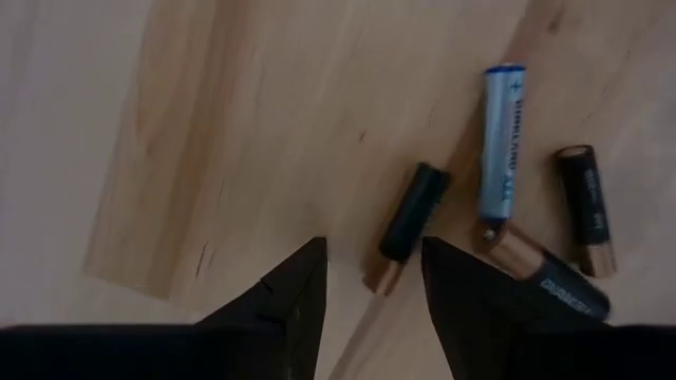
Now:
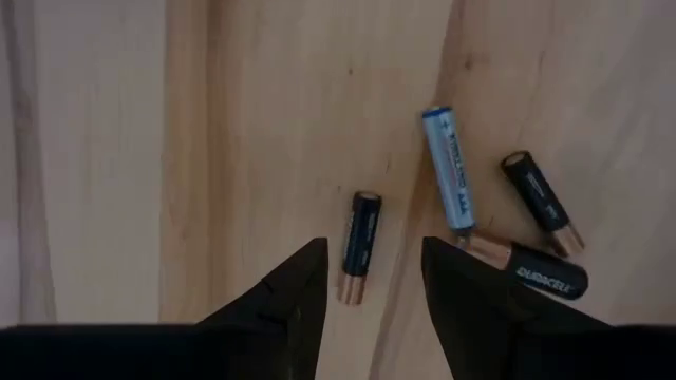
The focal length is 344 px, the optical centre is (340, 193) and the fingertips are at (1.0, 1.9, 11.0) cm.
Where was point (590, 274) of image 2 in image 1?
[614, 303]
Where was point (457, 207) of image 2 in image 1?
[498, 191]
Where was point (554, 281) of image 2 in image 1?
[576, 301]
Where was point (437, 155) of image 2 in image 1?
[494, 121]
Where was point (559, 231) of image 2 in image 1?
[594, 247]
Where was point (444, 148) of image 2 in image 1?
[504, 114]
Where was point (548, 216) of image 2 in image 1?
[591, 226]
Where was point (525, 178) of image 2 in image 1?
[583, 175]
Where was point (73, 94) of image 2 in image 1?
out of view
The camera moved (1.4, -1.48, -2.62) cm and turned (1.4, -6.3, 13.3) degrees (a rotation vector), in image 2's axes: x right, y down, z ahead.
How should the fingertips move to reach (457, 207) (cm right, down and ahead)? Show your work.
In image 1: (498, 191)
Lens distortion: small
Corrected for the turn = (498, 191) rotated by (-1.4, 6.3, -13.3) degrees = (542, 157)
Shift in x = 542 − 457 = 85 px
Pixels from centre = 542 − 340 = 202 px
Depth = (focal length × move right − pixels from centre × move ahead) / shift = (344 × 1.4 − 202 × (-2.62)) / 85 = (481.6 − (-529.24)) / 85 = 1010.84 / 85 = 11.9 cm
Right of the camera = (x − centre x) × depth / focal length = (457 − 340) × 11.9 / 344 = 4.0 cm
Down from the camera = (y − centre y) × depth / focal length = (207 − 193) × 11.9 / 344 = 0.5 cm
From the fingertips = (right, down, depth) − fingertips = (4.0, 0.5, 11.9) − (1.0, 1.9, 11.0) = (3.0, -1.4, 0.9) cm
Between the fingers? maybe
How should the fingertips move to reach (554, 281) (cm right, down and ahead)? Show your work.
In image 1: (576, 301)
Lens distortion: small
Corrected for the turn = (576, 301) rotated by (-1.4, 6.3, -13.3) degrees = (660, 253)
Shift in x = 660 − 554 = 106 px
Pixels from centre = 660 − 340 = 320 px
Depth = (focal length × move right − pixels from centre × move ahead) / shift = (344 × 1.4 − 320 × (-2.62)) / 106 = (481.6 − (-838.4)) / 106 = 1320 / 106 = 12.5 cm
Right of the camera = (x − centre x) × depth / focal length = (554 − 340) × 12.5 / 344 = 7.8 cm
Down from the camera = (y − centre y) × depth / focal length = (281 − 193) × 12.5 / 344 = 3.2 cm
From the fingertips = (right, down, depth) − fingertips = (7.8, 3.2, 12.5) − (1.0, 1.9, 11.0) = (6.8, 1.3, 1.5) cm
Between the fingers? no
